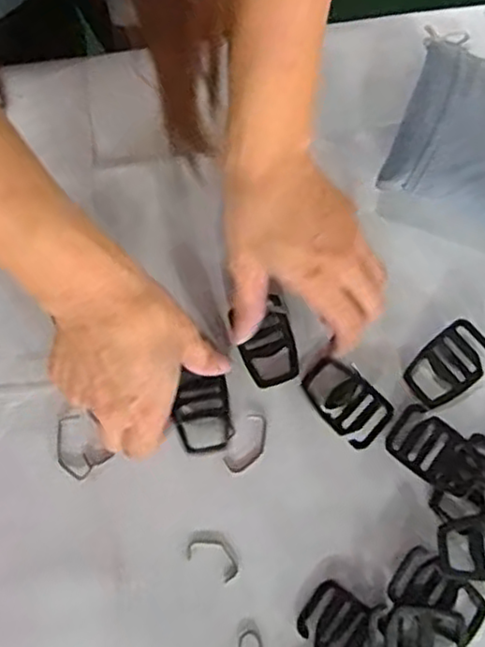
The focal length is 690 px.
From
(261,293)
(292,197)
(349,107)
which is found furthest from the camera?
(349,107)

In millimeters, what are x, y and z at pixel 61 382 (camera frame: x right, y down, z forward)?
(-98, 30, 380)

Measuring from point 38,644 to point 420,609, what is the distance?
0.220 m

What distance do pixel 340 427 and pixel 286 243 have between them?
0.129 meters

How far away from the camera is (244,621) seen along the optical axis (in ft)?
1.390

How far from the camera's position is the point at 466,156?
42.6 cm

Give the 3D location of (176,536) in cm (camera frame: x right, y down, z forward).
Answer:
(-3.9, 12.5, 43.1)

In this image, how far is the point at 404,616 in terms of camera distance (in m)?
0.411

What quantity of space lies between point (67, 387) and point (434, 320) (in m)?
0.227

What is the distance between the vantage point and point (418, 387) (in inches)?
17.21

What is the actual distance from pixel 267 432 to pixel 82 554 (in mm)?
131

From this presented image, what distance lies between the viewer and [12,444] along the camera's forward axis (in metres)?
0.443

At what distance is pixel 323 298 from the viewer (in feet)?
1.273

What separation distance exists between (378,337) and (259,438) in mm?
97

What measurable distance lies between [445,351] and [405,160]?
0.123 meters

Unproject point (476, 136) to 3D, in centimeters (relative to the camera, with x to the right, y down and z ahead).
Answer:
(14.8, -11.9, 42.5)

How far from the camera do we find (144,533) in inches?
17.01

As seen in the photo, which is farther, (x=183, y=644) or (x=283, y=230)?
(x=183, y=644)

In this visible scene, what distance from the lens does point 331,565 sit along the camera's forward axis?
0.424 metres

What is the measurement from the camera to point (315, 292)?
38.4cm

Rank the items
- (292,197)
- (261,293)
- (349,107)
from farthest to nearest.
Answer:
1. (349,107)
2. (261,293)
3. (292,197)

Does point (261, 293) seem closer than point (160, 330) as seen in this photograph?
No
